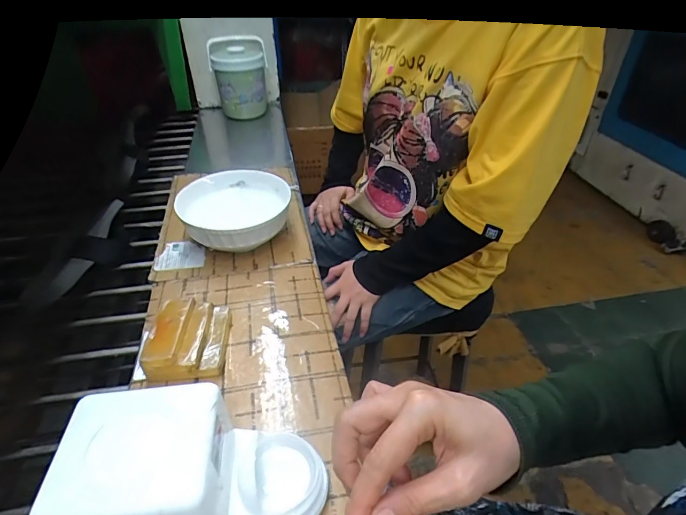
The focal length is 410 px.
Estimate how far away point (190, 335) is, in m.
0.468
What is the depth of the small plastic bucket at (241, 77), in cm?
117.2
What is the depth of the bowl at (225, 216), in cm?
67.9
